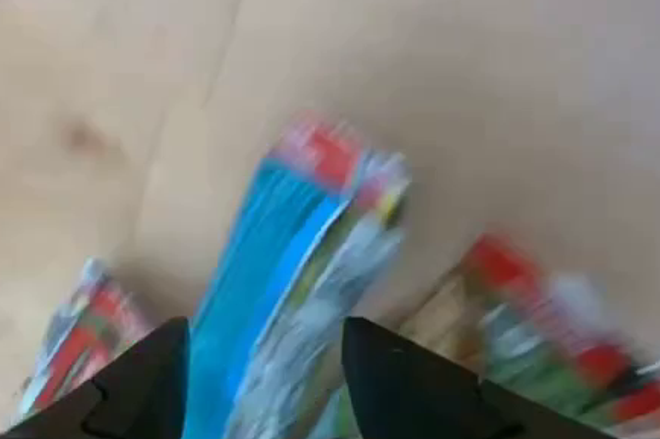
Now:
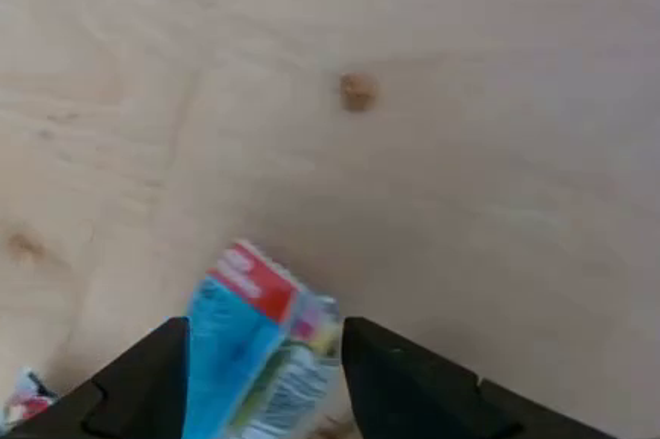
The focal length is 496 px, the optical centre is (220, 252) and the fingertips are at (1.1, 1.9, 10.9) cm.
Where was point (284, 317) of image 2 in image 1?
[347, 183]
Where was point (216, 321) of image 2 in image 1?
[278, 193]
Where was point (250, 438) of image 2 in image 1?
[306, 317]
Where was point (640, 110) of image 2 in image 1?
out of view
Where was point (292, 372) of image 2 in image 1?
[355, 243]
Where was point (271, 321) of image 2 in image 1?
[333, 190]
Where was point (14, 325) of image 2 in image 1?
[79, 221]
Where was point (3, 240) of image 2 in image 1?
[66, 137]
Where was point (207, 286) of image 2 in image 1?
[268, 163]
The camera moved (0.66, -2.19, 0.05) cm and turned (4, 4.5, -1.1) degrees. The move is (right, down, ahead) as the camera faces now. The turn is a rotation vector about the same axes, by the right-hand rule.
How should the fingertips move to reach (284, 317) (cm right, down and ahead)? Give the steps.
Same point in image 1: (347, 183)
Lens distortion: small
Without the rotation = (347, 183) rotated by (-4, -4.5, 1.1) degrees = (306, 221)
Parallax in y = 221 - 317 = -96 px
Pixels from centre = 221 - 252 = -31 px
Depth = (focal length · move down - pixels from centre · move ahead) / parallax = (496 · (-2.19) - (-31) · 0.05) / (-96) = (-1086.24 - (-1.55)) / (-96) = -1084.69 / (-96) = 11.3 cm
Right of the camera = (x - centre x) · depth / focal length = (284 - 220) · 11.3 / 496 = 1.5 cm
Down from the camera = (y - centre y) · depth / focal length = (317 - 252) · 11.3 / 496 = 1.5 cm
From the fingertips = (right, down, depth) - fingertips = (1.5, 1.5, 11.3) - (1.1, 1.9, 10.9) = (0.4, -0.4, 0.4) cm
Between the fingers? maybe
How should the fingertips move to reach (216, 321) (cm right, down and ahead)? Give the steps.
Same point in image 1: (278, 193)
Lens distortion: small
Without the rotation = (278, 193) rotated by (-4, -4.5, 1.1) degrees = (239, 229)
Parallax in y = 229 - 321 = -92 px
Pixels from centre = 229 - 252 = -23 px
Depth = (focal length · move down - pixels from centre · move ahead) / parallax = (496 · (-2.19) - (-23) · 0.05) / (-92) = (-1086.24 - (-1.15)) / (-92) = -1085.09 / (-92) = 11.8 cm
Right of the camera = (x - centre x) · depth / focal length = (216 - 220) · 11.8 / 496 = -0.1 cm
Down from the camera = (y - centre y) · depth / focal length = (321 - 252) · 11.8 / 496 = 1.6 cm
From the fingertips = (right, down, depth) - fingertips = (-0.1, 1.6, 11.8) - (1.1, 1.9, 10.9) = (-1.2, -0.3, 0.9) cm
Between the fingers? maybe
